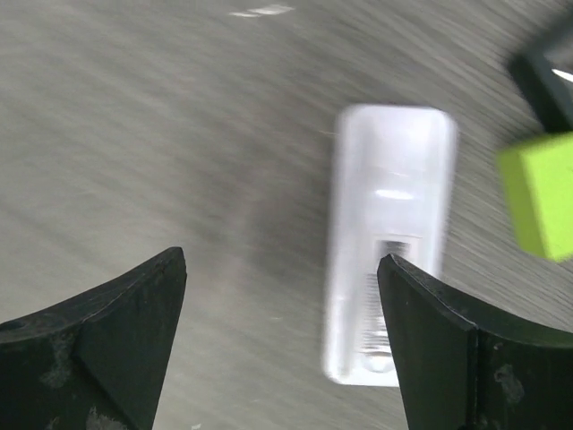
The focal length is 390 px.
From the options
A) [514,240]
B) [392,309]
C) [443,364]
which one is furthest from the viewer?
[514,240]

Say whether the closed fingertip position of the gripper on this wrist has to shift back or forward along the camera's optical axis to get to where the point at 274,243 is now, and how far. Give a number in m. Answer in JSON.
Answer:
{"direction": "forward", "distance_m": 0.042}

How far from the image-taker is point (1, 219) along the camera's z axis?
0.191 meters

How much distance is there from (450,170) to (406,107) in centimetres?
4.2

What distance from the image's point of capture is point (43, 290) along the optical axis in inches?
7.77

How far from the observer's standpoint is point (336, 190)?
0.610 ft

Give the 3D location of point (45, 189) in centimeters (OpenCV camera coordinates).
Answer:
(-11.8, -1.2, 18.8)

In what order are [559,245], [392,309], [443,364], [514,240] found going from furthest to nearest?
[514,240]
[559,245]
[392,309]
[443,364]

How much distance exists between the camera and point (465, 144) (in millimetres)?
181

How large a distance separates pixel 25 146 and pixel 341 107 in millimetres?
151

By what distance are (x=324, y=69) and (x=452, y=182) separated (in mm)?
81

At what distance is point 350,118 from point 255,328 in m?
0.114

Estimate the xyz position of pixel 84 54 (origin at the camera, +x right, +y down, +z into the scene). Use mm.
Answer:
(-92, -74, 177)

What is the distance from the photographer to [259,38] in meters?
0.174

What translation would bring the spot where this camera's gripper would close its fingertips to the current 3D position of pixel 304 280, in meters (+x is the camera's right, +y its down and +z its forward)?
(0.011, 0.016, 0.045)

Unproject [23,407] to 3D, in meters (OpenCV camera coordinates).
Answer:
(-0.042, 0.030, 0.061)

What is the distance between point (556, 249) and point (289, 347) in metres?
0.132

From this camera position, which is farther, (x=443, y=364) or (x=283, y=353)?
(x=283, y=353)

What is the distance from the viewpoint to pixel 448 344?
84mm

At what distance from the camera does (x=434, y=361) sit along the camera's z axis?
0.093m

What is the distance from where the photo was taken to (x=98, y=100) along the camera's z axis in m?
0.180

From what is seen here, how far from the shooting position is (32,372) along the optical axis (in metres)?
0.061

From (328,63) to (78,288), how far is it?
0.166 m

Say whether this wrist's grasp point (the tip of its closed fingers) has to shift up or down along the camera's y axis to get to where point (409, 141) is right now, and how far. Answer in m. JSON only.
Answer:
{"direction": "up", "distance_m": 0.048}

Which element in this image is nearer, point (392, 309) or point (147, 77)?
point (392, 309)

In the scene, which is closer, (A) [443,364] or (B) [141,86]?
(A) [443,364]

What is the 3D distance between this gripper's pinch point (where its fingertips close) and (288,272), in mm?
46
